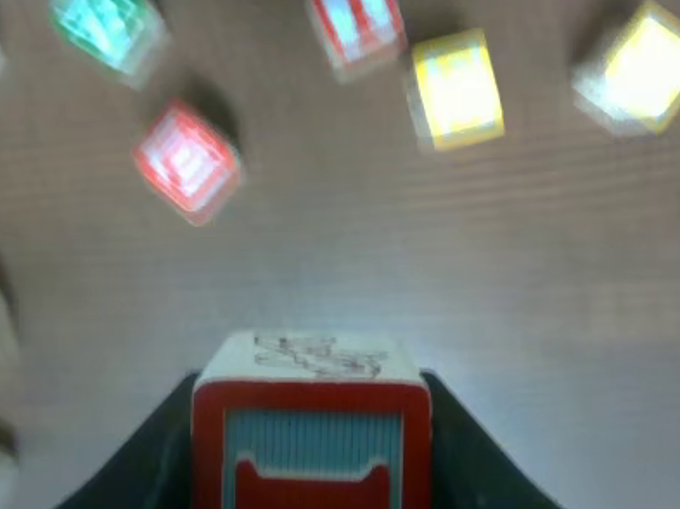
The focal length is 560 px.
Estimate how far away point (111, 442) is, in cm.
26.8
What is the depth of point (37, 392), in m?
0.266
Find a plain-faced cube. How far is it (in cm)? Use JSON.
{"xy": [352, 0], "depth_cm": 22.1}
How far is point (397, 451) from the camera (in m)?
0.072
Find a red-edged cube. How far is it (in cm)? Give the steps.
Pixel: (189, 165)
Endpoints: (162, 195), (217, 131)
Size in the image = sqrt((217 - 162)^2 + (195 - 131)^2) = 84 px
Physical size: about 3.4 cm
Depth = focal length * physical size / size in the image = 560 * 3.4 / 84 = 22.7 cm
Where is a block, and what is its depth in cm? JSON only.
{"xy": [455, 94], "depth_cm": 22.4}
